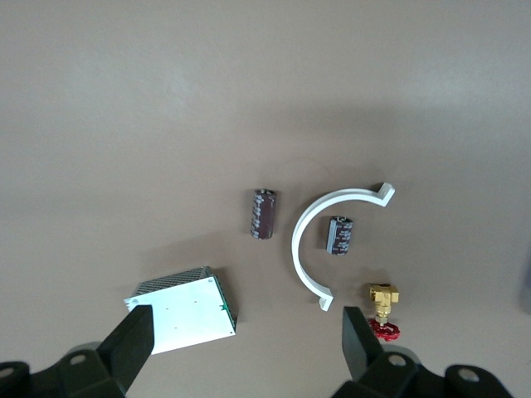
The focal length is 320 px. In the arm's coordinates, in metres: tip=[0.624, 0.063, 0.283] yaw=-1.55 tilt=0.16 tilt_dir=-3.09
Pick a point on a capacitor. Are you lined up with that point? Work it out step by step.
Capacitor: pixel (264, 203)
Going straight down, the gripper lands at: (258, 202)
Gap right in the picture: about 0.007 m
Gap up in the picture: about -0.002 m
Picture right, in the arm's axes = (cos(yaw), sin(yaw)) = (cos(-1.55), sin(-1.55)) = (0.021, -1.000)
Picture up, in the arm's axes = (-sin(yaw), cos(yaw)) = (1.000, 0.021)
Move = gap right * picture right + gap up * picture up = 0.007 * (0.021, -1.000) + (-0.002) * (1.000, 0.021) = (-0.002, -0.007) m
Target = tip + move = (0.624, 0.063) + (-0.002, -0.007) = (0.622, 0.056) m
Distance to move = sqrt((-0.002)^2 + (-0.007)^2) = 0.007 m
Lined up (within 0.02 m)? 0.007 < 0.02, so yes
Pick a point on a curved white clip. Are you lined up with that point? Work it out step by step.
Curved white clip: pixel (380, 198)
Going straight down, the gripper lands at: (258, 202)
Gap right in the picture: about 0.158 m
Gap up in the picture: about 0.000 m
Picture right, in the arm's axes = (cos(yaw), sin(yaw)) = (cos(-1.55), sin(-1.55)) = (0.021, -1.000)
Picture up, in the arm's axes = (-sin(yaw), cos(yaw)) = (1.000, 0.021)
Move = gap right * picture right + gap up * picture up = 0.158 * (0.021, -1.000) + 0.000 * (1.000, 0.021) = (0.003, -0.158) m
Target = tip + move = (0.624, 0.063) + (0.003, -0.158) = (0.627, -0.095) m
Distance to move = sqrt(0.003^2 + (-0.158)^2) = 0.158 m
Lined up (within 0.02 m)? 0.158 >= 0.02, so no
